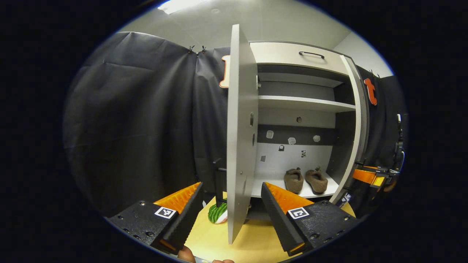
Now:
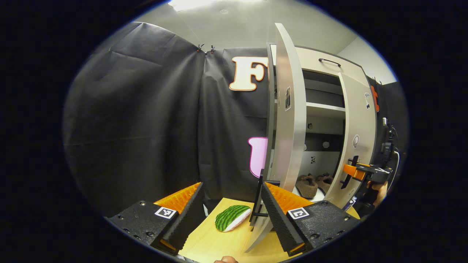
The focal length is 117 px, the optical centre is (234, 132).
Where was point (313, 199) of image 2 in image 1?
[300, 194]
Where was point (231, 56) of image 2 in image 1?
[221, 55]
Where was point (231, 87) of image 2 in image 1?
[221, 85]
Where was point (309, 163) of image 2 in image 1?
[299, 156]
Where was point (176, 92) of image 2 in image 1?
[169, 94]
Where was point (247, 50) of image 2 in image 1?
hidden
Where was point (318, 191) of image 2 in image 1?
[305, 186]
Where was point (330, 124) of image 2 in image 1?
[322, 117]
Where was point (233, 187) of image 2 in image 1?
hidden
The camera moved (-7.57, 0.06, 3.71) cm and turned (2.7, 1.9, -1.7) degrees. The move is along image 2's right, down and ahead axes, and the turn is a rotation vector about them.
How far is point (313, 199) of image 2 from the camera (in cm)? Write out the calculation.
In image 1: (300, 194)
Lens distortion: too large to triangulate
Depth ≈ 35.0 cm
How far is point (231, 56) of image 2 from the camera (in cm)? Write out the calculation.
In image 1: (221, 55)
Lens distortion: too large to triangulate
Depth ≈ 64.0 cm
